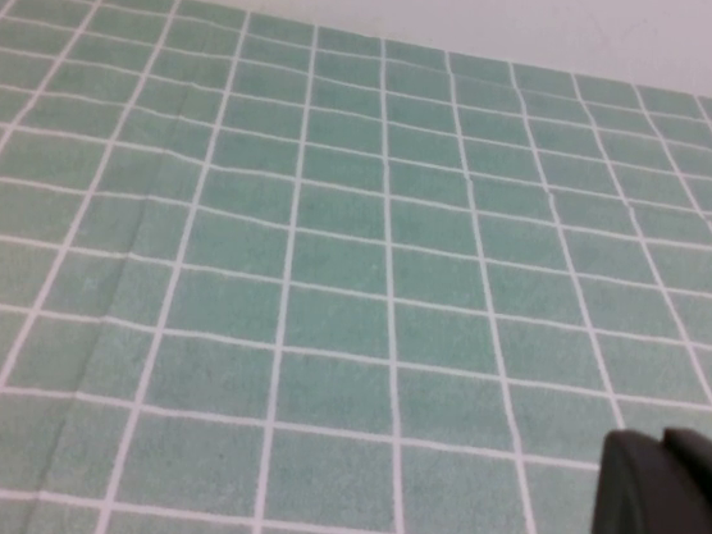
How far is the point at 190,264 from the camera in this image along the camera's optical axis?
1.105 ft

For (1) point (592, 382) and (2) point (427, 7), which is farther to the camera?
(2) point (427, 7)

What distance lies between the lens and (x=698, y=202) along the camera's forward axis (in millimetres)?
475

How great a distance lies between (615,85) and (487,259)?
0.265 meters

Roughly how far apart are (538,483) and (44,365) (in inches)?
7.32

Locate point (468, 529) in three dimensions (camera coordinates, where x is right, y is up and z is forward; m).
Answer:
(0.038, -0.090, 0.267)

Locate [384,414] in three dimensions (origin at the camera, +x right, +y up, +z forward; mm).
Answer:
(11, -57, 297)

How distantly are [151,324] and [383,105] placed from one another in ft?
0.787

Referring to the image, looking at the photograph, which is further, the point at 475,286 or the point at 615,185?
the point at 615,185

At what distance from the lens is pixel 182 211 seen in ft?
1.190

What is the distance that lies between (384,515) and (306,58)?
33.5 centimetres

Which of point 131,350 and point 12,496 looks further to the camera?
point 131,350

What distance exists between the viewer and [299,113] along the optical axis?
0.455m

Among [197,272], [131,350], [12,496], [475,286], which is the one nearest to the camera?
[12,496]

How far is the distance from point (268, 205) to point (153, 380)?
125mm

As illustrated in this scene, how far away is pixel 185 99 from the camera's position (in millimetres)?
440

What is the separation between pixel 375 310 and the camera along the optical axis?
0.341 metres

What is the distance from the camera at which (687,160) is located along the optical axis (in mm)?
515

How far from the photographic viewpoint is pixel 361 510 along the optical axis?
0.264 metres

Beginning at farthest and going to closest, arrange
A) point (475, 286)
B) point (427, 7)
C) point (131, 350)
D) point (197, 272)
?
1. point (427, 7)
2. point (475, 286)
3. point (197, 272)
4. point (131, 350)

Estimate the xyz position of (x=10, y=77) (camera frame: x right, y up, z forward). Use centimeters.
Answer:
(-18.5, 10.2, 41.6)

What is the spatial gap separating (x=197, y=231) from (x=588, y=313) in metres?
0.188

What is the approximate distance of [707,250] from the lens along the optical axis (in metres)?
0.437
